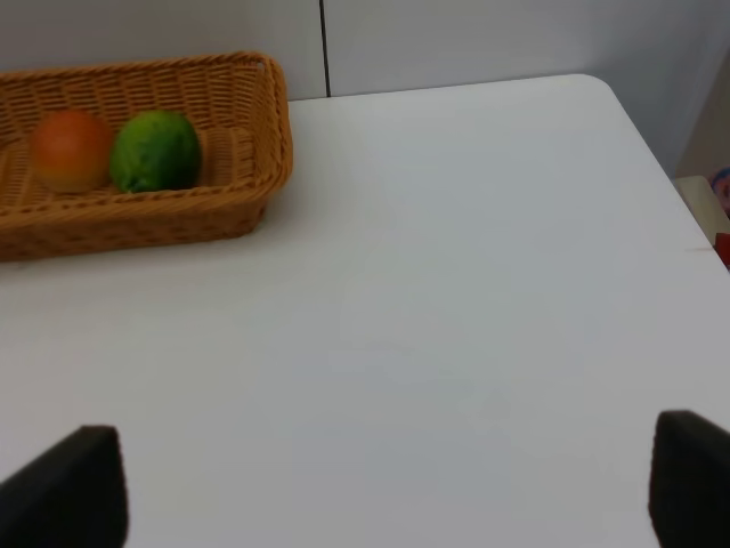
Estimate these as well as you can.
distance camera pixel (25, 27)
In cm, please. 57.4 cm.
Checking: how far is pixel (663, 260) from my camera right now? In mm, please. 491 mm.
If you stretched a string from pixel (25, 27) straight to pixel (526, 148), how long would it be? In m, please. 0.429 m.
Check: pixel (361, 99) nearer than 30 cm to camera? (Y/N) N.
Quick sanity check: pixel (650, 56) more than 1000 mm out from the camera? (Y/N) N.
